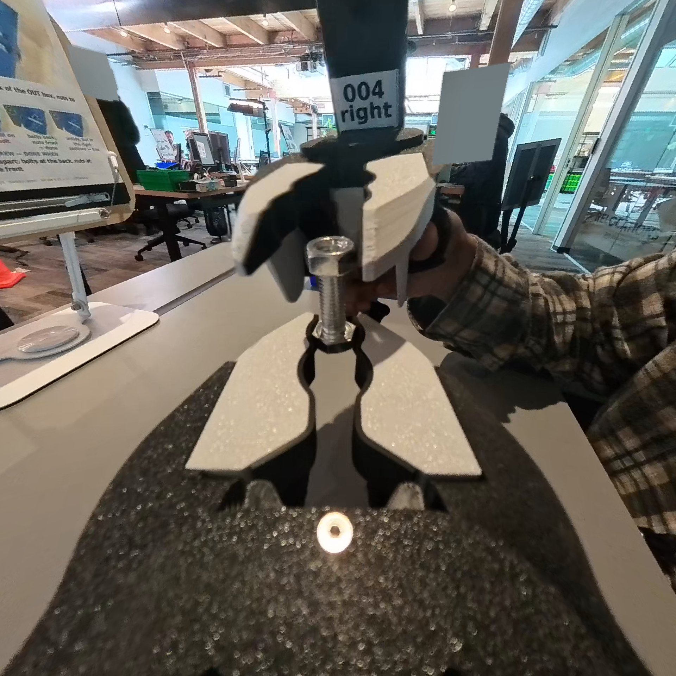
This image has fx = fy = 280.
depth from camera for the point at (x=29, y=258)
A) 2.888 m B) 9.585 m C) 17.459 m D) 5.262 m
A) 2.888 m
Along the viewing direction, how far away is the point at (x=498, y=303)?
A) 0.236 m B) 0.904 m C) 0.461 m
A) 0.236 m
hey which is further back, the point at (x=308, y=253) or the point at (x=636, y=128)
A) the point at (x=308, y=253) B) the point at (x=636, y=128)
B) the point at (x=636, y=128)
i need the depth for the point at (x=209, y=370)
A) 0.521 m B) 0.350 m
B) 0.350 m
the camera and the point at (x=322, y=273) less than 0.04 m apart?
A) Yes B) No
B) No
